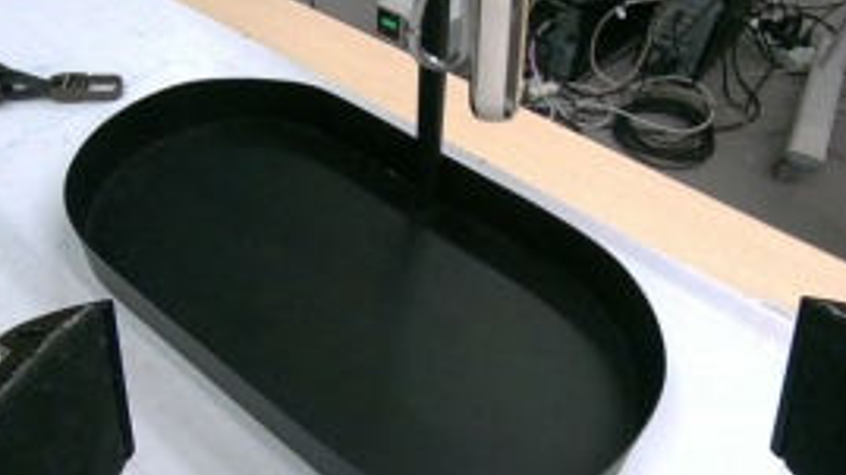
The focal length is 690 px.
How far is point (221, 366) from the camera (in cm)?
26.2
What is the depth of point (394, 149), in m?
0.355
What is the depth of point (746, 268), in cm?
36.0
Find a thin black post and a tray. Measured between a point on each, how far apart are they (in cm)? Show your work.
Thin black post: at (429, 95), depth: about 29.5 cm
Tray: at (356, 319), depth: about 30.8 cm
Offset across the image: about 10.2 cm
Depth offset = 30.8 - 29.5 = 1.3 cm
Distance = sqrt(offset across the image^2 + depth offset^2) = sqrt(10.2^2 + 1.3^2) = 10.3 cm
